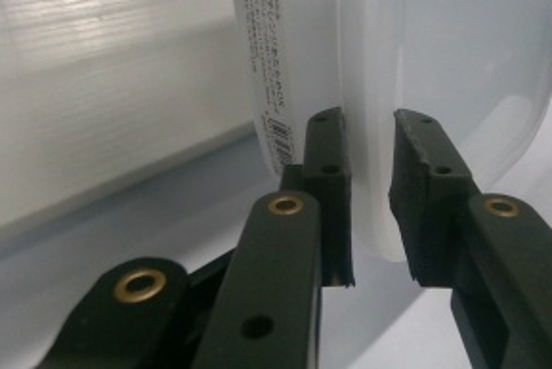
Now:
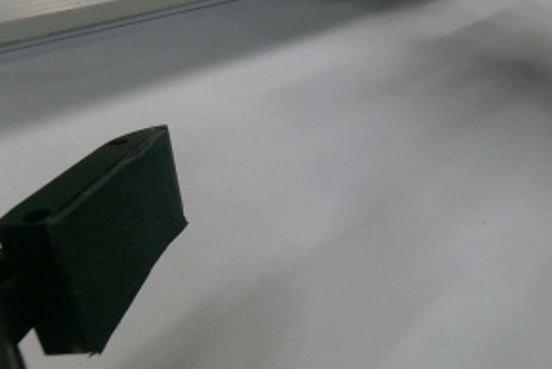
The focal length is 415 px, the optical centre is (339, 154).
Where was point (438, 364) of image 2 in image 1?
out of view
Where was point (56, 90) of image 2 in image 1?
[17, 321]
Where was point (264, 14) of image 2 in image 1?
[264, 163]
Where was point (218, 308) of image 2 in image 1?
out of view
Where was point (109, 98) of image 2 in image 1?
hidden
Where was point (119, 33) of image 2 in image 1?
[96, 214]
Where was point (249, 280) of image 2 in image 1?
out of view
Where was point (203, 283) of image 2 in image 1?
out of view
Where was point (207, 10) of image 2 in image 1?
[199, 164]
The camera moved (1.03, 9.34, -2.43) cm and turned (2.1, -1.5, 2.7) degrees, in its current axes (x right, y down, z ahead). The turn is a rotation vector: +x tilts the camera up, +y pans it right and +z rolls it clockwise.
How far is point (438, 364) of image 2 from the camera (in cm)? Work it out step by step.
Match in image 1: out of view, so can't triangulate
Depth by eye ≈ 13.2 cm
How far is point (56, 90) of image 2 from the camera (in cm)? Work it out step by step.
Match in image 1: (17, 321)
Lens distortion: small
Without the rotation = (17, 321) rotated by (-2.1, 1.5, -2.7) degrees = (38, 350)
Disparity in y = 350 − 90 = 260 px
Pixels from centre = 350 − 154 = 196 px
Depth = (focal length × move down − pixels from centre × move ahead) / disparity = (415 × 9.34 − 196 × (-2.43)) / 260 = (3876.1 − (-476.28)) / 260 = 4352.38 / 260 = 16.7 cm
